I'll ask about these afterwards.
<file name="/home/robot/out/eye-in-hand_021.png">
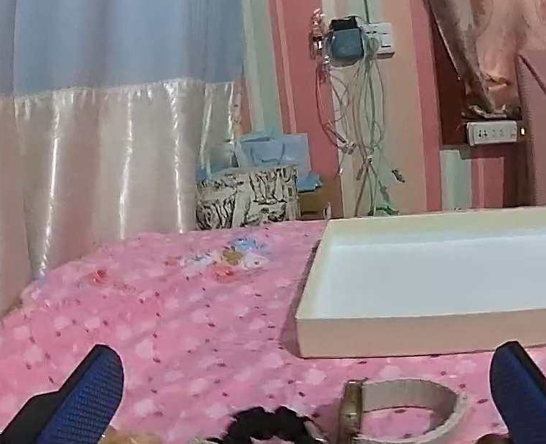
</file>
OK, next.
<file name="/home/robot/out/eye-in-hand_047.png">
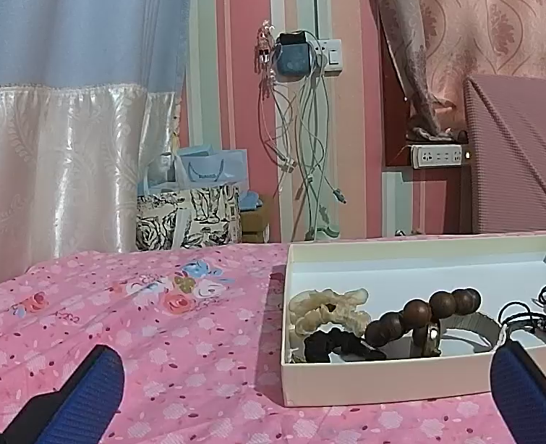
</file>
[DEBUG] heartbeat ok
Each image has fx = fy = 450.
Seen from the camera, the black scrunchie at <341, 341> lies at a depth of 32.0 centimeters.
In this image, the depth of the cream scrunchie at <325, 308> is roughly 34.3 centimeters.
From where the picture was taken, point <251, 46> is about 114.2 centimeters away.
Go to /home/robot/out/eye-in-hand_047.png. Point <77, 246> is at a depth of 63.9 centimeters.
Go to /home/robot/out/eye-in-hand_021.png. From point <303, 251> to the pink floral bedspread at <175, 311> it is 18.2 centimeters.
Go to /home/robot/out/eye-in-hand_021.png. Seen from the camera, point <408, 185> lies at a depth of 122.1 centimeters.
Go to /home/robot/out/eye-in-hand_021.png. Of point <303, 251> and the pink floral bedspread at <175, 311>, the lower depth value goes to the pink floral bedspread at <175, 311>.
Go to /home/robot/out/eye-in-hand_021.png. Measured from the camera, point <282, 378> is 29.4 centimeters away.
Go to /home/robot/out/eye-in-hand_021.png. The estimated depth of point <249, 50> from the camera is 120.9 centimeters.
